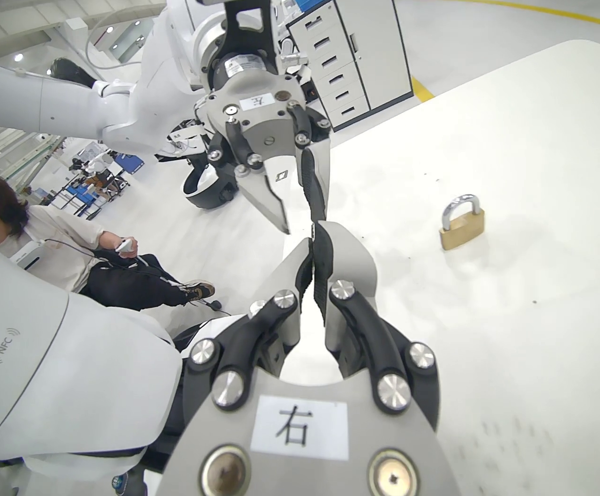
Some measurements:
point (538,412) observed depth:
138 millimetres
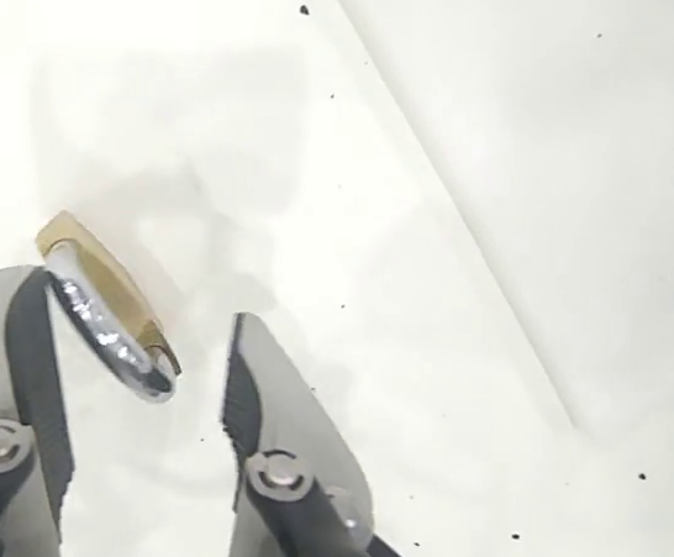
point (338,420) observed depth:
185 millimetres
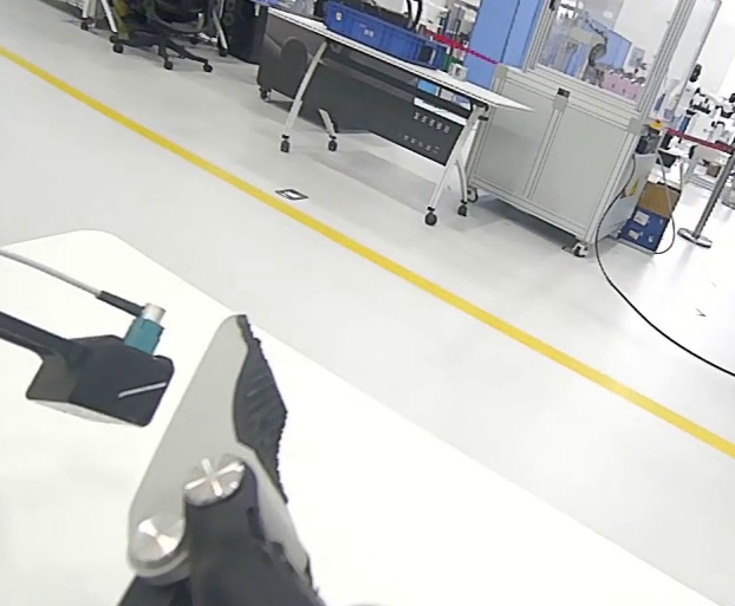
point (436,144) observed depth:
3415 millimetres
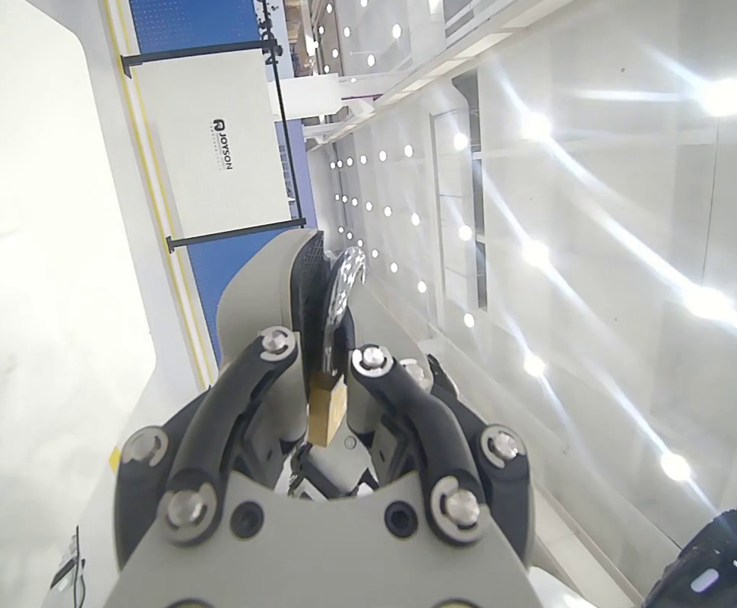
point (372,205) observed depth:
12772 millimetres
